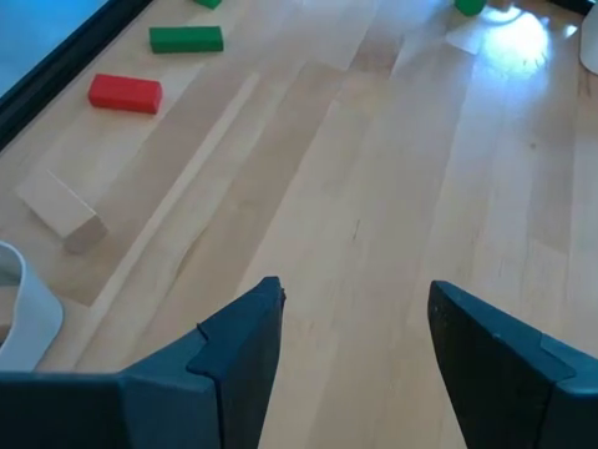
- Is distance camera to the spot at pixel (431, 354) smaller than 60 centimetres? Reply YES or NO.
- YES.
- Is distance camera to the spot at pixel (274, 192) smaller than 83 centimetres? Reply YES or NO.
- YES.
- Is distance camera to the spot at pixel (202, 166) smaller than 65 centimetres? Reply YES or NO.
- YES.
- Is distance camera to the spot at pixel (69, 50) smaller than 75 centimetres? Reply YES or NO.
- YES.
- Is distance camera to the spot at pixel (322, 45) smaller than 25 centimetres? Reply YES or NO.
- NO.
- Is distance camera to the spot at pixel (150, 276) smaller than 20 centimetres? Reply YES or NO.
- NO.
